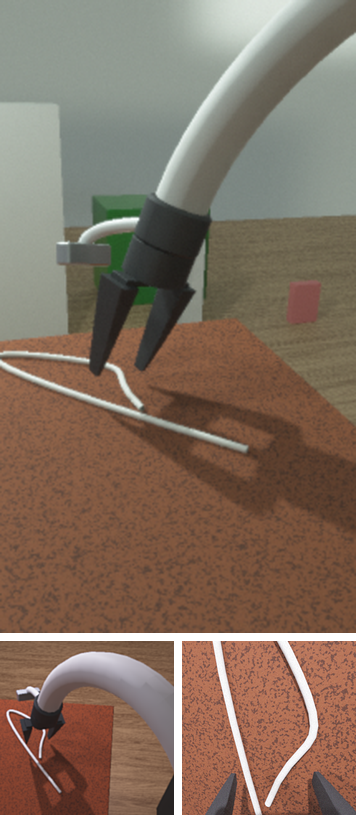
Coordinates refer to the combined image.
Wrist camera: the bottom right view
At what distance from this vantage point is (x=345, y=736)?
114 millimetres

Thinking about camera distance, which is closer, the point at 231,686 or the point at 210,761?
the point at 231,686

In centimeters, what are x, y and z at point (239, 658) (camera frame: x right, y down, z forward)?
(-2.6, -6.0, 11.6)

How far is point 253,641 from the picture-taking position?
0.110 meters

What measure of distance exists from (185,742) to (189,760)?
2.2 cm

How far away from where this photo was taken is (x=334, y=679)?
0.105 meters

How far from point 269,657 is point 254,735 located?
0.227 feet

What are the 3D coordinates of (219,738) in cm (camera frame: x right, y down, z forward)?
(-5.2, 1.1, 13.9)

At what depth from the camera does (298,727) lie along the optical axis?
0.120 metres

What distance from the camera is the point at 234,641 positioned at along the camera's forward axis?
0.113 meters

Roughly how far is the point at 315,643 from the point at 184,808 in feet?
0.783

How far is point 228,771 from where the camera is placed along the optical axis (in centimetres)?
14.8

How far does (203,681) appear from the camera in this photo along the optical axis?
0.127 meters

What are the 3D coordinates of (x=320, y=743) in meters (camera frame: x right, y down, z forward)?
(0.045, 0.013, 0.120)

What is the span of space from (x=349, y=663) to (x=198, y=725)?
146mm

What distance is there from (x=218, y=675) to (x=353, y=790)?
0.162 m

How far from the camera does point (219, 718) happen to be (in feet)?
0.439

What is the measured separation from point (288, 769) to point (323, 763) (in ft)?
0.104

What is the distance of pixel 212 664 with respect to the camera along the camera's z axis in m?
0.122
